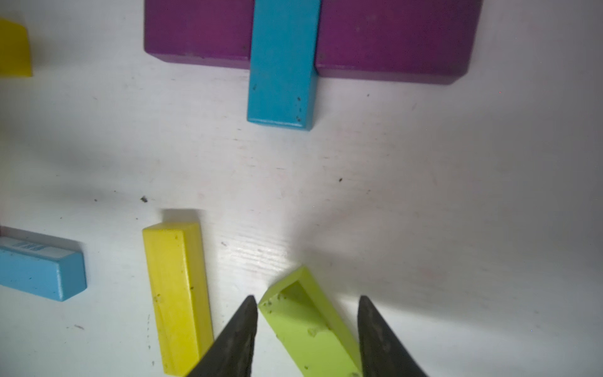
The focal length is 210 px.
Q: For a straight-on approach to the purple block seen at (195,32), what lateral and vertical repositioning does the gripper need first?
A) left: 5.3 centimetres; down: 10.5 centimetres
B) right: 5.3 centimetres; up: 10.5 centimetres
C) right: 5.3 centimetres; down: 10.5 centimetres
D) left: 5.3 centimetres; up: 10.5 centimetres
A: D
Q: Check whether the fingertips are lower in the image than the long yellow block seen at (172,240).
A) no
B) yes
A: B
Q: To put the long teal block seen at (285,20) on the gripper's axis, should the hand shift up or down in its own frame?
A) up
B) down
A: A
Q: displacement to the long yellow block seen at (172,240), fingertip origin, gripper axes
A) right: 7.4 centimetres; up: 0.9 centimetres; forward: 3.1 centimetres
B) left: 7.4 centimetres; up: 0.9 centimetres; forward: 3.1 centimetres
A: B
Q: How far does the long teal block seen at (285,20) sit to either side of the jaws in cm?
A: Left: 0.8 centimetres.
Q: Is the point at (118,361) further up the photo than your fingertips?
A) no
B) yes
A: A
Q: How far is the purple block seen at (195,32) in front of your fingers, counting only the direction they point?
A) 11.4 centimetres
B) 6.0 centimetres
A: B
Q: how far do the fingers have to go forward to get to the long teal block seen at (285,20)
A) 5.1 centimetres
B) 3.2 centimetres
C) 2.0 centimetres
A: A
